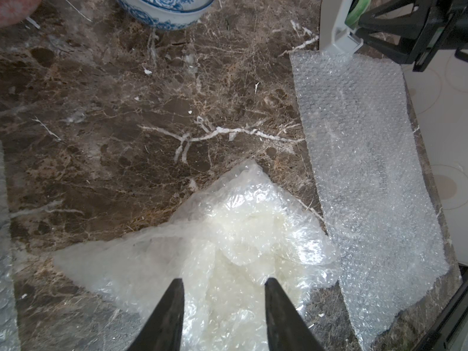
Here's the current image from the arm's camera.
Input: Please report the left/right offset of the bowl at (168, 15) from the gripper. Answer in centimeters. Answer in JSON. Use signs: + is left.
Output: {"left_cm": 4.7}
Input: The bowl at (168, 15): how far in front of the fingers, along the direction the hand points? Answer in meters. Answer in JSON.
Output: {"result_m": 0.149}
